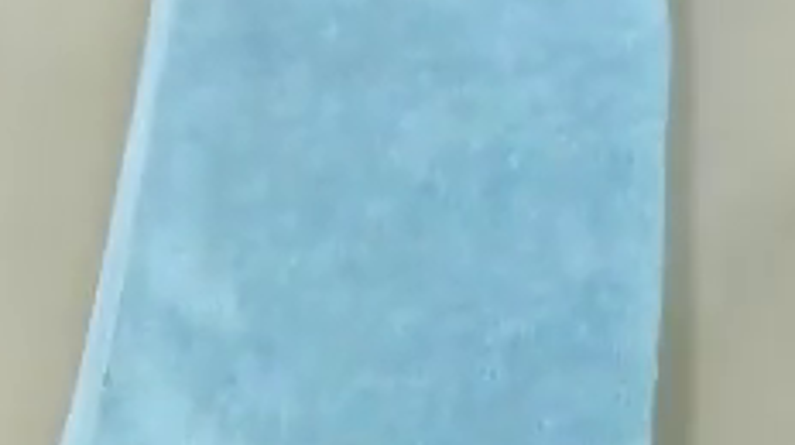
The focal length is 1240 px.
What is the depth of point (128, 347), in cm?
36.5
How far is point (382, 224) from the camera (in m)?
0.377
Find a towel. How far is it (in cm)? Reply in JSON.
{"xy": [371, 357], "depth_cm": 36.0}
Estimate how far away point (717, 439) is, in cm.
34.8
